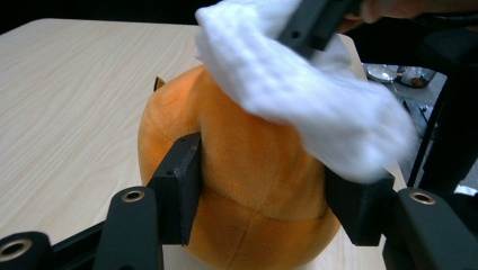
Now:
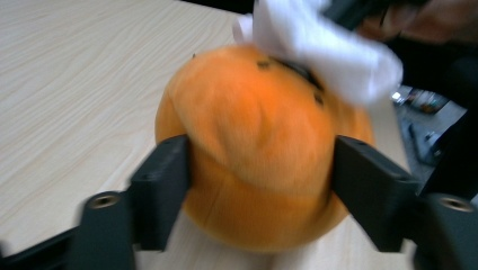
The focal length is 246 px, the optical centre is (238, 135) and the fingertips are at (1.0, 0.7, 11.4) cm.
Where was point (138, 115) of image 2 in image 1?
[120, 146]
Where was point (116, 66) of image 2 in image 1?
[94, 100]
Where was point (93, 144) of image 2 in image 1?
[78, 183]
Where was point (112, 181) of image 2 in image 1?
[100, 217]
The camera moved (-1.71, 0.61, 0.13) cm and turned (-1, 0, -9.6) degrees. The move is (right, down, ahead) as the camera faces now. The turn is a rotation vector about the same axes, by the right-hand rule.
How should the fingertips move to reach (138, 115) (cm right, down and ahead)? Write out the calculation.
In image 1: (120, 146)
Lens distortion: small
Corrected for the turn = (120, 146) rotated by (1, 0, 9.6) degrees = (120, 122)
Disparity in x = 120 − 138 = -18 px
Pixels from centre = 120 − 238 = -118 px
Depth = (focal length × move right − pixels from centre × move ahead) ÷ disparity = (246 × (-1.71) − (-118) × 0.13) ÷ (-18) = (-420.66 − (-15.34)) ÷ (-18) = -405.32 ÷ (-18) = 22.5 cm
Right of the camera = (x − centre x) × depth ÷ focal length = (138 − 238) × 22.5 ÷ 246 = -9.1 cm
Down from the camera = (y − centre y) × depth ÷ focal length = (115 − 135) × 22.5 ÷ 246 = -1.8 cm
From the fingertips = (right, down, depth) − fingertips = (-9.1, -1.8, 22.5) − (1.0, 0.7, 11.4) = (-10.1, -2.5, 11.1) cm
Is that point where the fingertips would close? no
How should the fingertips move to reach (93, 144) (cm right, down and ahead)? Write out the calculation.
In image 1: (78, 183)
Lens distortion: small
Corrected for the turn = (78, 183) rotated by (1, 0, 9.6) degrees = (73, 151)
Disparity in x = 73 − 93 = -20 px
Pixels from centre = 73 − 238 = -165 px
Depth = (focal length × move right − pixels from centre × move ahead) ÷ disparity = (246 × (-1.71) − (-165) × 0.13) ÷ (-20) = (-420.66 − (-21.45)) ÷ (-20) = -399.21 ÷ (-20) = 20.0 cm
Right of the camera ≈ -12.0 cm
Down from the camera ≈ 0.8 cm
From the fingertips = (right, down, depth) − fingertips = (-12.0, 0.8, 20.0) − (1.0, 0.7, 11.4) = (-13.0, 0.1, 8.6) cm
Is that point where the fingertips would close? no
